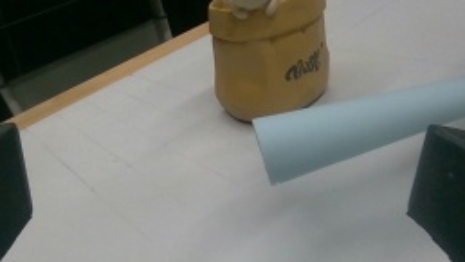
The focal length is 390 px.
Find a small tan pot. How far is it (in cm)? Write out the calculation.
Location: (271, 49)
Opposite edges: (215, 52), (325, 43)
Apparent size = sqrt((325 - 215)**2 + (52 - 43)**2) = 110 px
True size ~ 7.3 cm
Depth = focal length * true size / apparent size = 390 * 7.3 / 110 = 25.9 cm
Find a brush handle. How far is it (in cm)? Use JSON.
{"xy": [312, 138], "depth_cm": 15.8}
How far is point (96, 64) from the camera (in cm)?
173.9
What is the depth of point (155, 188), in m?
0.244
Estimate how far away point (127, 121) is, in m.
0.329
